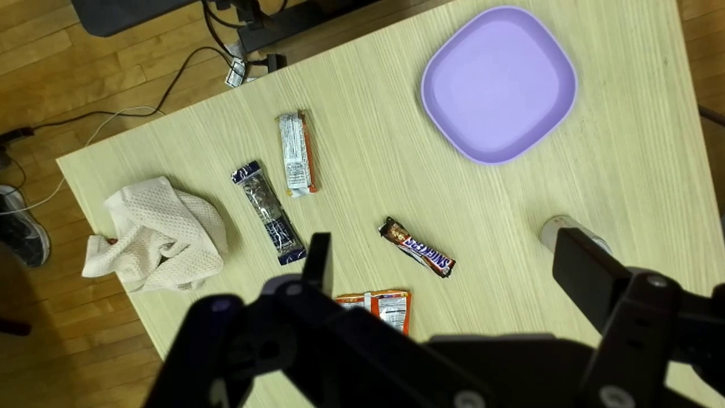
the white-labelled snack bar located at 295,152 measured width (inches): 1.6
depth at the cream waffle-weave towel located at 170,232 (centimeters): 59.9
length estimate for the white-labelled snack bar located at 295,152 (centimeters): 11.9
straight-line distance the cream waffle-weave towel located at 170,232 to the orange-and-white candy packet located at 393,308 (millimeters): 349
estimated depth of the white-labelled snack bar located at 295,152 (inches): 23.3
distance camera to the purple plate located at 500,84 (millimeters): 576
